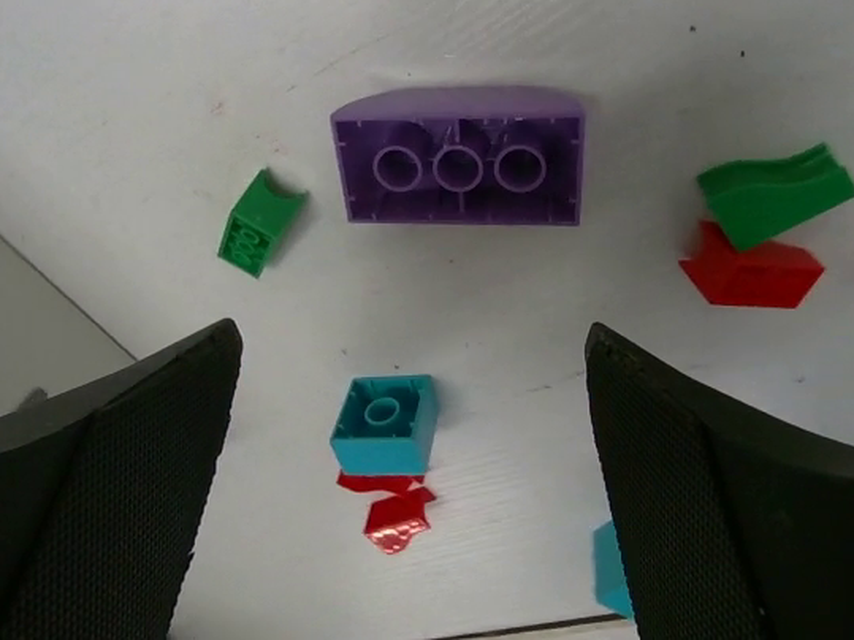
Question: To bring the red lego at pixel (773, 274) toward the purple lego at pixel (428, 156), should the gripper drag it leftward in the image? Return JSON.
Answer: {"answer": "yes"}

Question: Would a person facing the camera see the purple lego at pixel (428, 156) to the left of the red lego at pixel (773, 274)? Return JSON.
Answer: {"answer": "no"}

